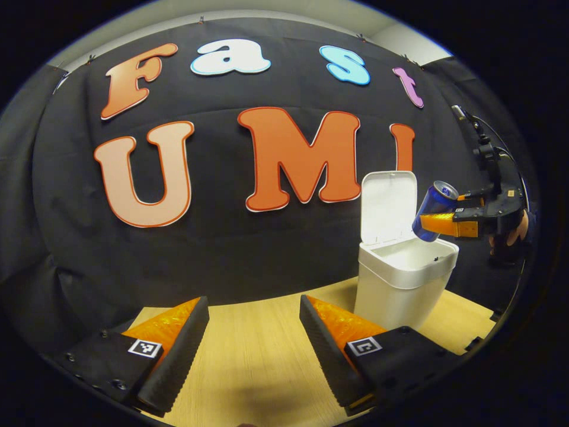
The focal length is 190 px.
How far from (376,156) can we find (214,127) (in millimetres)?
524

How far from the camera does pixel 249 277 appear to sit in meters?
0.544

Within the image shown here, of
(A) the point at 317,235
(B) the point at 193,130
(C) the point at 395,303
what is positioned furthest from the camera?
(A) the point at 317,235

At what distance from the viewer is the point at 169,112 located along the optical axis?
34.5 centimetres

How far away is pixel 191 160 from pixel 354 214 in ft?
1.726

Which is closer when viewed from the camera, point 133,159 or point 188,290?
point 133,159

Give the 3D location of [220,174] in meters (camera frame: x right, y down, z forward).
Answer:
(-0.152, -0.110, 0.432)

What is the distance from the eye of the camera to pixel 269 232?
0.521m

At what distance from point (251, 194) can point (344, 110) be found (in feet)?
1.412

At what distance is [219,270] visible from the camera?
50.2 centimetres

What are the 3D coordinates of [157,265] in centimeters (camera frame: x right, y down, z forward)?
(-35.4, 17.0, 43.2)

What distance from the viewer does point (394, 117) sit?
581 mm

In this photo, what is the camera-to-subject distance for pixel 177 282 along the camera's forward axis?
467 mm

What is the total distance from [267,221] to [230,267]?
0.606ft

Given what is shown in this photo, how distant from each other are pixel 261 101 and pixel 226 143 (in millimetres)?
164

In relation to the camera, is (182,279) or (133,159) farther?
(182,279)

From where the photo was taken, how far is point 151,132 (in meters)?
0.341

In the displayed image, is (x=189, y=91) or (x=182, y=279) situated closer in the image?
(x=189, y=91)

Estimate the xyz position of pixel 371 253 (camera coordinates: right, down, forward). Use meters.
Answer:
(0.189, 0.093, 0.367)

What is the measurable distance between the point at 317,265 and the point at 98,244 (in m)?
0.710

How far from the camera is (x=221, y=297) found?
0.537 metres

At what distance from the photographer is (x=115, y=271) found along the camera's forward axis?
0.382m

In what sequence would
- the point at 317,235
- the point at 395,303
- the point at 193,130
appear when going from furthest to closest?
the point at 317,235 → the point at 193,130 → the point at 395,303
